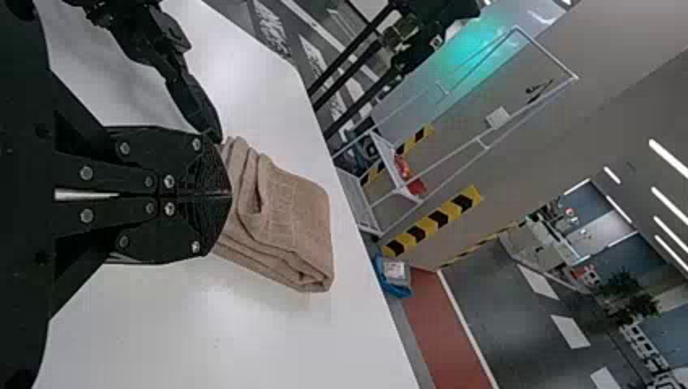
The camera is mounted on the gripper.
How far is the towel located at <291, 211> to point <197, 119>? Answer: 0.17 metres
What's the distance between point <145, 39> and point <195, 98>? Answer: 0.08 metres
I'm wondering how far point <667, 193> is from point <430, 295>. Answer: 6.47 metres
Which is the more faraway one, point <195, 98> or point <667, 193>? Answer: point <667, 193>
